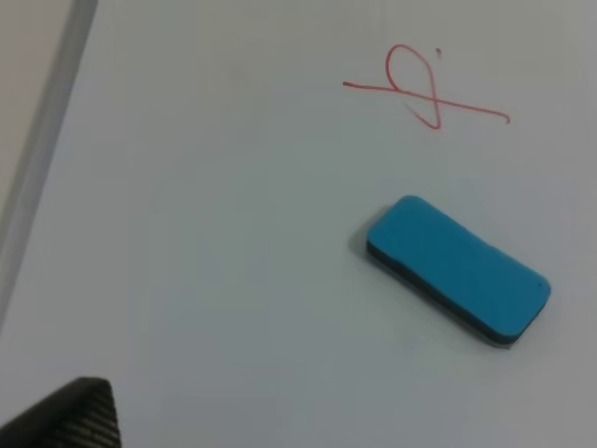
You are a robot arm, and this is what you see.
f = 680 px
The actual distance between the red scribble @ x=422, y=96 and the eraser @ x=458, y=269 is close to 6 inches.
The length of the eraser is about 4 inches.
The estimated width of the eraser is 2 inches.
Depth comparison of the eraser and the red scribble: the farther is the red scribble.
